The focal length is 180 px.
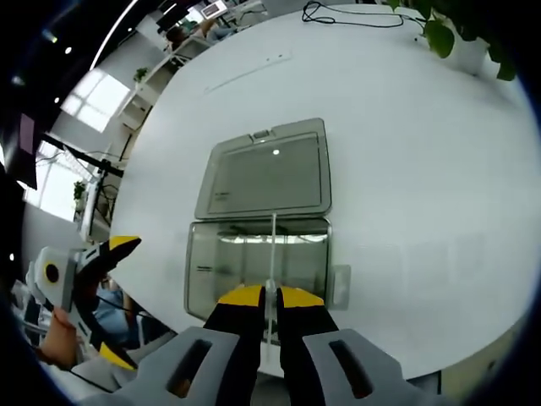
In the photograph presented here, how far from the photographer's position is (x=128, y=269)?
35.0cm

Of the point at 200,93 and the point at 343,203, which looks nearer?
the point at 343,203

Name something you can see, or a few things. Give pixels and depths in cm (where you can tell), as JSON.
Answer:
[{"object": "open plastic box", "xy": [193, 271], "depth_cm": 19.5}, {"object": "clear divider", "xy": [274, 244]}]

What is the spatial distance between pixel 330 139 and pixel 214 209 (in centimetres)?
17.1

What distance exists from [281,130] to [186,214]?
8.11 inches

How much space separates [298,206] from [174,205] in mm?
252

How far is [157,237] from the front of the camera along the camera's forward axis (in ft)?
1.02

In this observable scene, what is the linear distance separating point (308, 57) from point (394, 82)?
19.6 centimetres

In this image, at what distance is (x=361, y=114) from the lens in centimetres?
19.5

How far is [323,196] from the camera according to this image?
0.516 ft

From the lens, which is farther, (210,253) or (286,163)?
(210,253)

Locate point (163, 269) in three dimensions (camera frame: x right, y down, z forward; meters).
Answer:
(-0.201, 0.117, 0.277)

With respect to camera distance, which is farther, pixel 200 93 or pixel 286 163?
pixel 200 93

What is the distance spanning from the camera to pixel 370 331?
12.6 cm

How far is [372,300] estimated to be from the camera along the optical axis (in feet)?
0.45

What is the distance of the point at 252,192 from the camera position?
0.20 metres

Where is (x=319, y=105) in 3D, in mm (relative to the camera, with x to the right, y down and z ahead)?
(71, -151, 229)

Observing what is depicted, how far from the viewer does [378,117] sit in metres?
0.18
